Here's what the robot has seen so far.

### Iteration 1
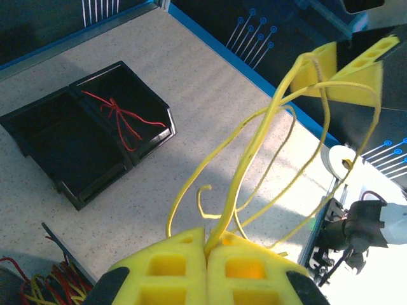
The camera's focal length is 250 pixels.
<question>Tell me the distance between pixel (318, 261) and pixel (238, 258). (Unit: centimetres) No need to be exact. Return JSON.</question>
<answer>{"answer_cm": 57}</answer>
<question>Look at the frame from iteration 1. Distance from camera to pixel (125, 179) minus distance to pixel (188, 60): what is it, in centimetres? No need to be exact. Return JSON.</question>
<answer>{"answer_cm": -20}</answer>

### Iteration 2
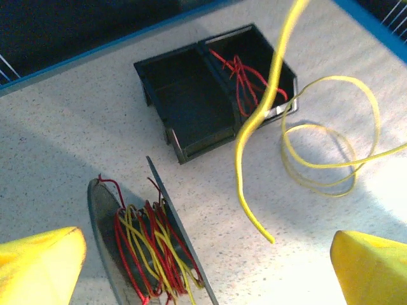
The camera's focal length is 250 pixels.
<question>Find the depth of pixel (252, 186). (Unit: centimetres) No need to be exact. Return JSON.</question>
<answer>{"answer_cm": 42}</answer>
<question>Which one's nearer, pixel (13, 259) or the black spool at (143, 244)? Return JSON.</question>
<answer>{"answer": "pixel (13, 259)"}</answer>
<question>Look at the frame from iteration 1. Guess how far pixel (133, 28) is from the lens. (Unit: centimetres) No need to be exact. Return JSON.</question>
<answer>{"answer_cm": 66}</answer>
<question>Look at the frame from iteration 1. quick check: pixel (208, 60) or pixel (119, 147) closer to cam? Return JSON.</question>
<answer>{"answer": "pixel (119, 147)"}</answer>
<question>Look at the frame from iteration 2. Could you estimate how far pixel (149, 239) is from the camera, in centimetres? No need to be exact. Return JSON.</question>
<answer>{"answer_cm": 23}</answer>
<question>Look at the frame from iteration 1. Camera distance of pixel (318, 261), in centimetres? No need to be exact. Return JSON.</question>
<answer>{"answer_cm": 54}</answer>
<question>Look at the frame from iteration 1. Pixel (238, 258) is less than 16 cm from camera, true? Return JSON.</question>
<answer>{"answer": true}</answer>
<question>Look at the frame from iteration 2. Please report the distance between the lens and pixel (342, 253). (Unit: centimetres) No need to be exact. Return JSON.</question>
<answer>{"answer_cm": 9}</answer>
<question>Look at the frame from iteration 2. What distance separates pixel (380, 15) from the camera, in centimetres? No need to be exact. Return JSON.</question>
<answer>{"answer_cm": 61}</answer>
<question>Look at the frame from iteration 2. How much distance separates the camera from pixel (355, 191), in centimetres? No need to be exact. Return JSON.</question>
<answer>{"answer_cm": 43}</answer>
